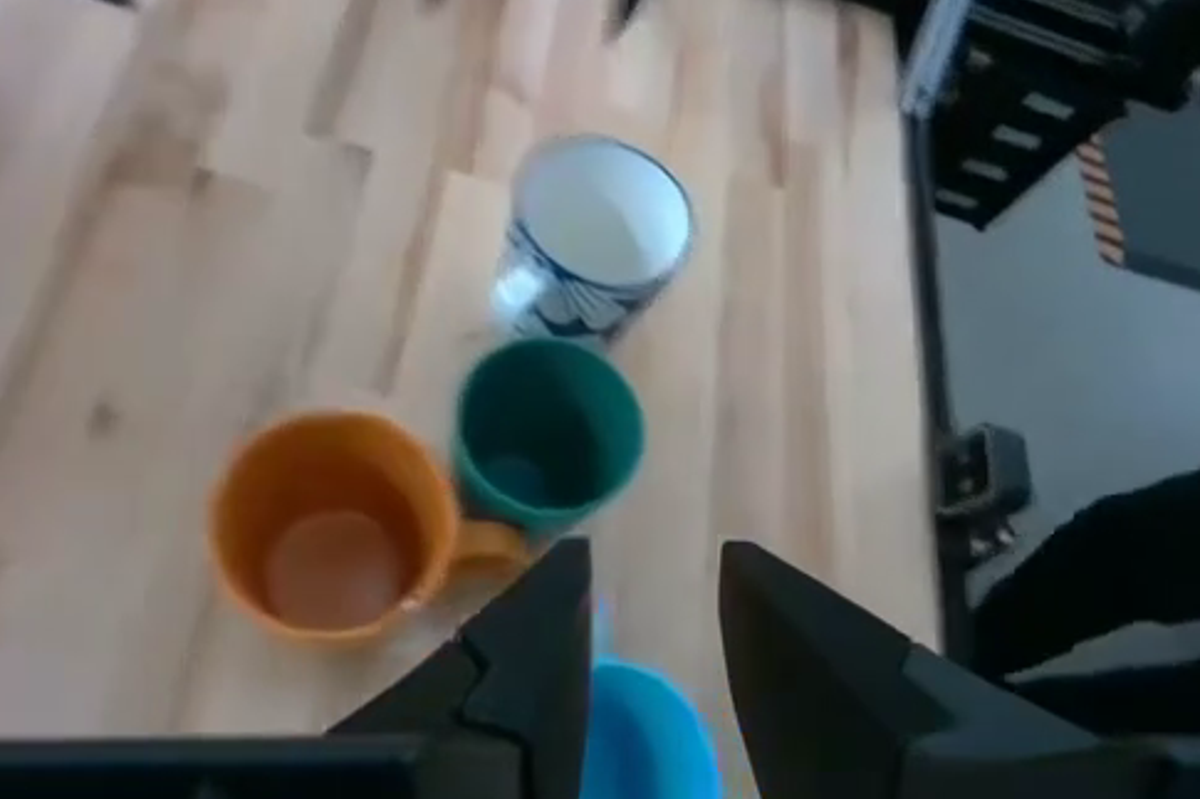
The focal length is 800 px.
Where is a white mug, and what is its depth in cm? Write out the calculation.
Location: (604, 216)
Opposite edges: (511, 226), (683, 260)
Size in the image = sqrt((683 - 511)^2 + (260 - 226)^2) = 175 px
Actual size ≈ 7.9 cm
Depth = focal length * actual size / size in the image = 800 * 7.9 / 175 = 36.1 cm
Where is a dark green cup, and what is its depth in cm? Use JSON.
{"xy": [548, 441], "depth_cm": 40.2}
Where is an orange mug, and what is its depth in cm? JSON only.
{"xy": [345, 538], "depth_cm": 37.5}
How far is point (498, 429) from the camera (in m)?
0.393
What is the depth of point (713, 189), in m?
0.531
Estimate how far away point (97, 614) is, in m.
0.342
